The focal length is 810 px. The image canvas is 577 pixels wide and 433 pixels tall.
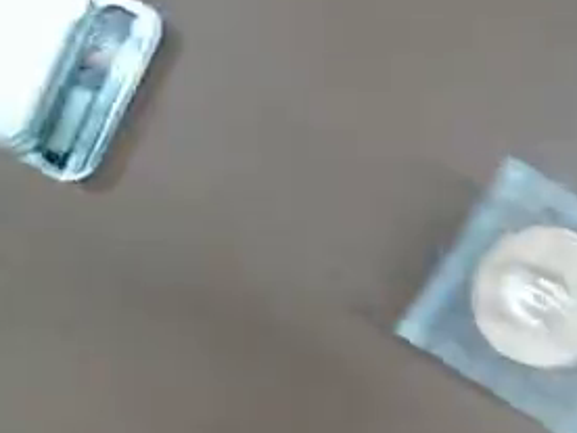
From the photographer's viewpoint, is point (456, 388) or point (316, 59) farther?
point (316, 59)

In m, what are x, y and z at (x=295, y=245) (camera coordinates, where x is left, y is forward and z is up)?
(-0.007, 0.628, -0.024)

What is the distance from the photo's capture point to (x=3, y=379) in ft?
2.23

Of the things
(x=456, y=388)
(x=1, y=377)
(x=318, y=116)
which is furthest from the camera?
(x=1, y=377)

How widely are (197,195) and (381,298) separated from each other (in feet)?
0.55

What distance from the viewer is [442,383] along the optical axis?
0.59m

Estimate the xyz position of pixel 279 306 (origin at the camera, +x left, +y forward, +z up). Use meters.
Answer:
(0.006, 0.628, -0.071)

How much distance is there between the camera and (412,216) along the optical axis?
0.61 meters

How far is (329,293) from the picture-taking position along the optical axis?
61.9cm

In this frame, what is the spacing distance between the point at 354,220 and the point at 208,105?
0.486 feet

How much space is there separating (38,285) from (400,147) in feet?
1.04

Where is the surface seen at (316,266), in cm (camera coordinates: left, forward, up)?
(-2.3, 62.3, -3.9)

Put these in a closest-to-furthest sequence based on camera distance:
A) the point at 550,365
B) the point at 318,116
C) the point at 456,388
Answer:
the point at 550,365 → the point at 456,388 → the point at 318,116

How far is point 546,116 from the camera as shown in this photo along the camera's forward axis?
0.59 meters

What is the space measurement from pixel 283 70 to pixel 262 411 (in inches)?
10.44

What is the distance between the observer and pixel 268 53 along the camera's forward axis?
644mm

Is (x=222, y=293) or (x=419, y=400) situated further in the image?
(x=222, y=293)

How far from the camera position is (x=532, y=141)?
23.26 inches

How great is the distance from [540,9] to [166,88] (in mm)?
293

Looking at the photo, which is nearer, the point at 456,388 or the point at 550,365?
the point at 550,365

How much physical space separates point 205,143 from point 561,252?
30.2cm

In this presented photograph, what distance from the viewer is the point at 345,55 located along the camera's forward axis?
0.63 m

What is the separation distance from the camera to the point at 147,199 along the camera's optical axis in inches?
25.99
